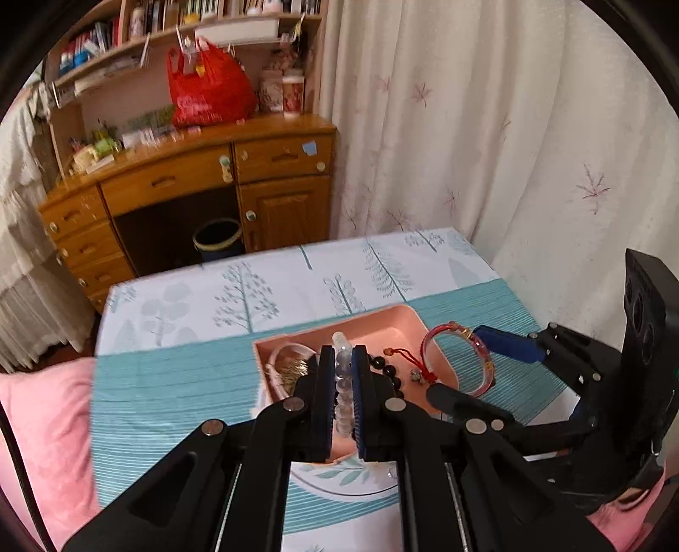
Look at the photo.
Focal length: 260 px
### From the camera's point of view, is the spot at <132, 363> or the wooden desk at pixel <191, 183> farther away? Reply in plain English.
Looks like the wooden desk at pixel <191, 183>.

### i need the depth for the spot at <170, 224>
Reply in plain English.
Roughly 109.4 cm from the viewpoint.

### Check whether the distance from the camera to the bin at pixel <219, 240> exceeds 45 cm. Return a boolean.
true

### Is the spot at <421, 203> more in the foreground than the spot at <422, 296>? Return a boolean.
false

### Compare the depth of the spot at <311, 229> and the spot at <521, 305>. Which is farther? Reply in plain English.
Farther: the spot at <311, 229>

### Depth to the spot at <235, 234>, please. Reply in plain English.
111.8 cm, roughly.

